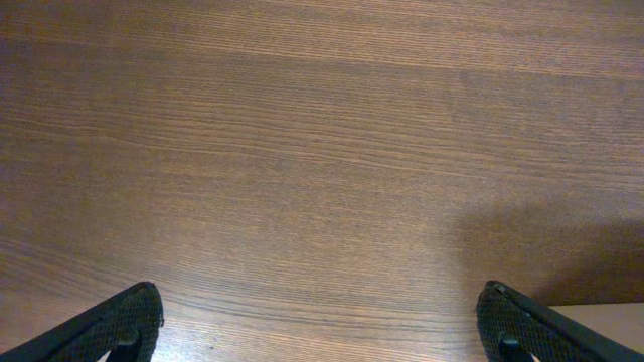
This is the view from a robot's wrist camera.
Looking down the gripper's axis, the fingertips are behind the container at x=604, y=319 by 145 mm.
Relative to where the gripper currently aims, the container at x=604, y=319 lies 263 mm right and 176 mm down.
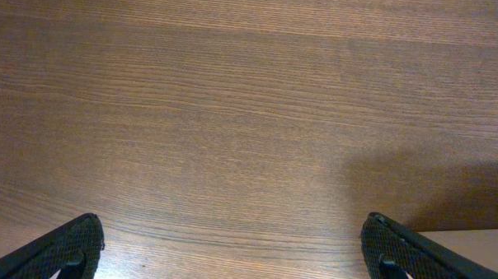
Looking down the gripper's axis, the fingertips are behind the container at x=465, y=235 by 149 mm.
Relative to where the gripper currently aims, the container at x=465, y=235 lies 263 mm right and 168 mm down.
